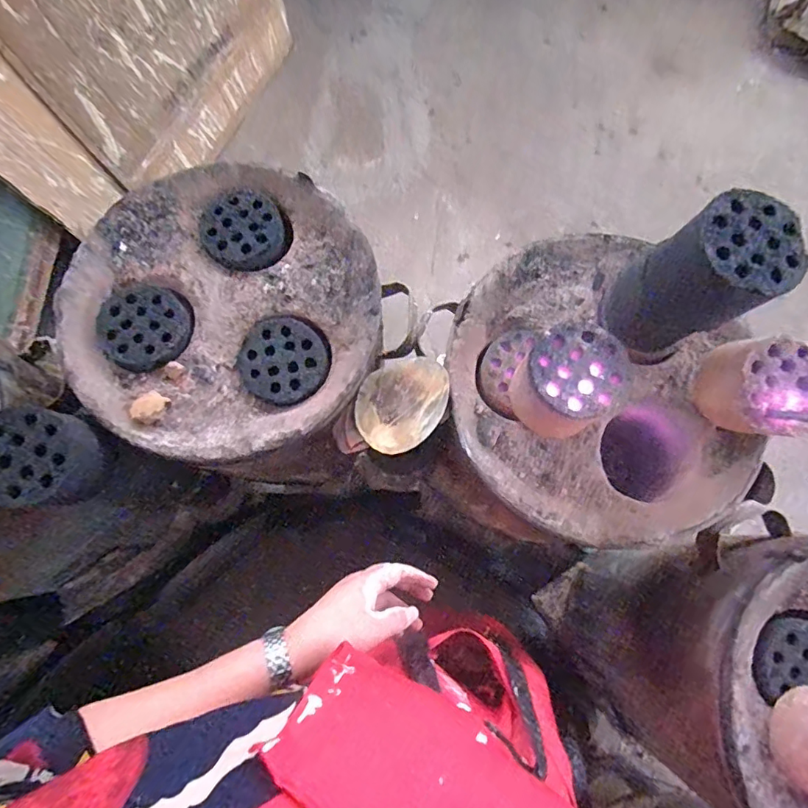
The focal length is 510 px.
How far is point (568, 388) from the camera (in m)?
0.49
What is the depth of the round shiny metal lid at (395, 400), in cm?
58.1
